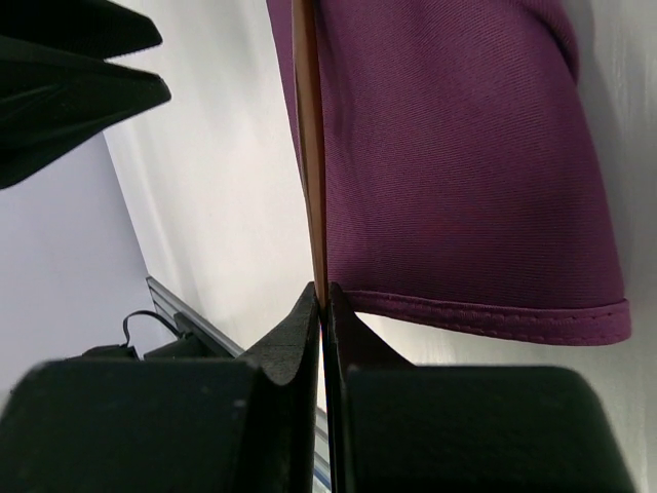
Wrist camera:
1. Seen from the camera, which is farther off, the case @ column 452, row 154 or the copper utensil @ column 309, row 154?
the copper utensil
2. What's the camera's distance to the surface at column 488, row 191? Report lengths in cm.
about 9.9 cm
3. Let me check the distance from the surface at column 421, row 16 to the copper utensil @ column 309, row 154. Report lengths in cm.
about 5.0 cm
